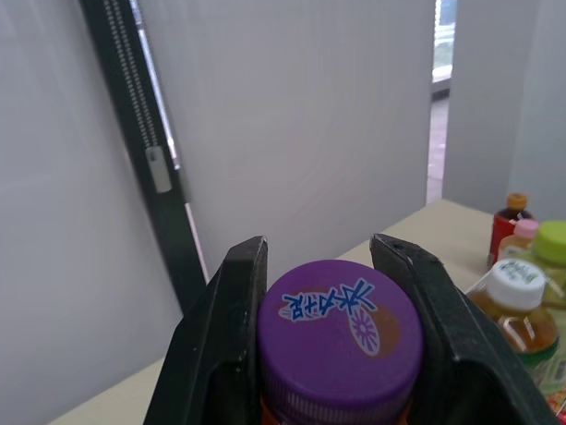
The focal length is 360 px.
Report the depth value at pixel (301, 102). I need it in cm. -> 76 cm.
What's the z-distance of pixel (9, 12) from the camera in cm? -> 46 cm.
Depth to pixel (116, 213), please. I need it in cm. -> 61 cm.
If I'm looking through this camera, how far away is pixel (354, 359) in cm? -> 6 cm.
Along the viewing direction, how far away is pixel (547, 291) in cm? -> 27 cm.
